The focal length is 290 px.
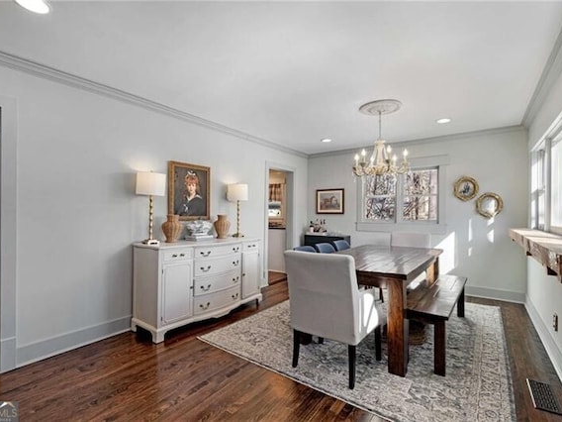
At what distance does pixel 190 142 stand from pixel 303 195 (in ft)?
9.36

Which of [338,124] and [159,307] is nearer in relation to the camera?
[159,307]

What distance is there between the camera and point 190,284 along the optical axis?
124 inches

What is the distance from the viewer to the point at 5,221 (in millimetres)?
2265

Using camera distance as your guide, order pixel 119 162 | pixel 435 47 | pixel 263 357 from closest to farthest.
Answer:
pixel 435 47, pixel 263 357, pixel 119 162

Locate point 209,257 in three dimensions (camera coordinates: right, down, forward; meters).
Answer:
(-0.82, 0.52, 3.34)

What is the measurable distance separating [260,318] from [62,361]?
6.31ft

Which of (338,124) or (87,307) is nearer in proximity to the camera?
(87,307)

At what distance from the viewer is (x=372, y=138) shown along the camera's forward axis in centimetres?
483

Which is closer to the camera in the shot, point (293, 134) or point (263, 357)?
point (263, 357)

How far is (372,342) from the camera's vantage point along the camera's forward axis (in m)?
2.91

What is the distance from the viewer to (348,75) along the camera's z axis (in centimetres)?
260

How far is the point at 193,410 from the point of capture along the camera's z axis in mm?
1863

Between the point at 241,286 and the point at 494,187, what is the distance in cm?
390

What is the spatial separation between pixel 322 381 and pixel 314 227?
155 inches

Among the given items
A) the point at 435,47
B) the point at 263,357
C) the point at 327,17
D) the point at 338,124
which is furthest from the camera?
the point at 338,124

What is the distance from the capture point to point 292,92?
2.98 m

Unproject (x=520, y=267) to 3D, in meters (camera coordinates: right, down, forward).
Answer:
(3.35, 0.79, 4.21)

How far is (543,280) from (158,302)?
152 inches

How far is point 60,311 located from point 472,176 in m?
5.44

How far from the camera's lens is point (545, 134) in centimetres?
299

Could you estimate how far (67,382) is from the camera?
2.13 m

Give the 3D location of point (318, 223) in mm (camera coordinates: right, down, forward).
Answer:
(750, 250, 6007)
